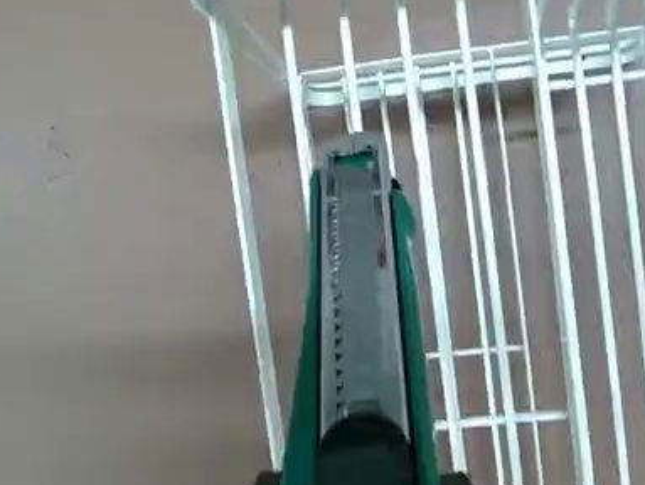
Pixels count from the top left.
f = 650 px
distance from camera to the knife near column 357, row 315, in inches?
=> 6.2 inches
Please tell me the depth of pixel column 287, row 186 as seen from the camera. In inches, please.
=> 14.5 inches
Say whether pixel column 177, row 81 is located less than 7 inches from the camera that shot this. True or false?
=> false
